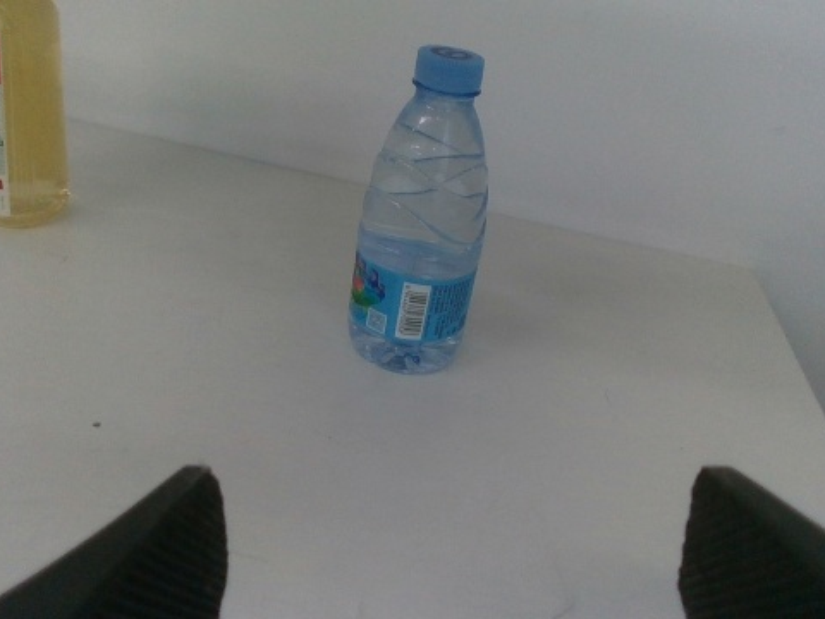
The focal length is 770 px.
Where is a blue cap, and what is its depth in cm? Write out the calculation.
Pixel: (447, 66)
Edge pixels: (417, 65), (481, 76)
Size in pixels = √((481 − 417)² + (76 − 65)²) = 65 px
True size ≈ 3.0 cm
Distance = focal length × true size ÷ size in pixels = 770 × 3.0 ÷ 65 = 35.5 cm
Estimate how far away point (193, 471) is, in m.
0.112
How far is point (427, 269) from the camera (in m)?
0.389
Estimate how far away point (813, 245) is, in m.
0.615
